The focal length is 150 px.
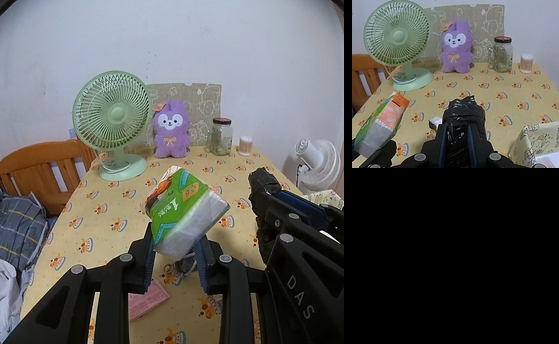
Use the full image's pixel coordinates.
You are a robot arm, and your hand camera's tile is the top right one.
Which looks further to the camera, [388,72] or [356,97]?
[356,97]

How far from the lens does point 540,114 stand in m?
0.354

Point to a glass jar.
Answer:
[503, 54]

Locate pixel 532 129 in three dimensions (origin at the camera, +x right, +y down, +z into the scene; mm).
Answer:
(120, 70, 200)

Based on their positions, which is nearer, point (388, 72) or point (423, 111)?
point (423, 111)

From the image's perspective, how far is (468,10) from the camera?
0.590 m

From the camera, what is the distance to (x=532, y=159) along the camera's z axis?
0.151 meters

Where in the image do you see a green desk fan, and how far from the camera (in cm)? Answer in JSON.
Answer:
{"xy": [398, 40], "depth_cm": 39.3}

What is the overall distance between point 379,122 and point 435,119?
17.9 cm

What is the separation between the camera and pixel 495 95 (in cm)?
45.2

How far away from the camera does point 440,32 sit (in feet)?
2.137

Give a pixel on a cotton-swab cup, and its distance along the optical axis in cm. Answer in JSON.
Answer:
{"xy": [526, 63], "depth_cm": 55.4}

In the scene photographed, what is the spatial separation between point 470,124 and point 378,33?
398mm

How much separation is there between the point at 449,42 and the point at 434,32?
123 mm

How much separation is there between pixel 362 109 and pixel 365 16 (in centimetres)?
50.9

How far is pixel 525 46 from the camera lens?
63.5 cm

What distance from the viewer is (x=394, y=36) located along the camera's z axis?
0.383 meters

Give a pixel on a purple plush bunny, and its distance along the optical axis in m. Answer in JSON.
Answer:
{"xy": [456, 47], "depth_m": 0.578}

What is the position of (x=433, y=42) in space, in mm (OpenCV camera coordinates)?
(-102, -200, 676)

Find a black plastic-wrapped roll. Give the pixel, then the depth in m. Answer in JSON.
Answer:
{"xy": [464, 119], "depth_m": 0.121}

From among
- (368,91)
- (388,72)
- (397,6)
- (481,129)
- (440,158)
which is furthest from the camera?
(368,91)

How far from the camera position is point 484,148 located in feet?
0.284
